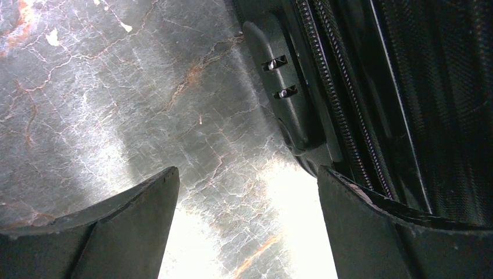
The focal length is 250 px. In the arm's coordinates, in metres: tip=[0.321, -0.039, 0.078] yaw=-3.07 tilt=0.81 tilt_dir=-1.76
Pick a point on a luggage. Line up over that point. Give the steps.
Luggage: at (375, 68)
Spot straight below the gripper: (226, 153)
Error right in the image ≈ 0.045 m
Error up in the image ≈ 0.053 m
Image right, in the arm's axes = (cos(yaw), sin(yaw)) = (cos(-3.07), sin(-3.07)) = (-0.997, -0.072)
Image up, in the arm's axes = (-sin(yaw), cos(yaw)) = (0.072, -0.997)
Move = error right × image right + error up × image up = 0.045 × (-0.997, -0.072) + 0.053 × (0.072, -0.997) = (-0.041, -0.056) m
Goal = tip + move = (0.321, -0.039) + (-0.041, -0.056) = (0.280, -0.095) m
Length of the move = √((-0.041)² + (-0.056)²) = 0.069 m
Lined up already (within 0.02 m)? 0.069 ≥ 0.02, so no
